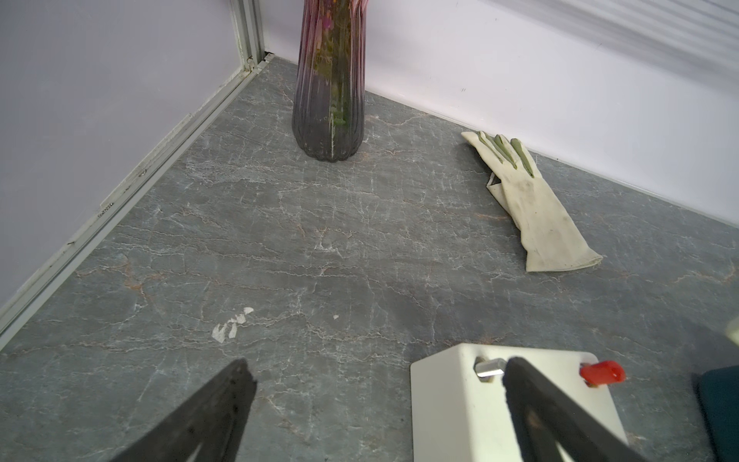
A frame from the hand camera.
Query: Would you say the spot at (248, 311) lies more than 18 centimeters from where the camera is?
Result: Yes
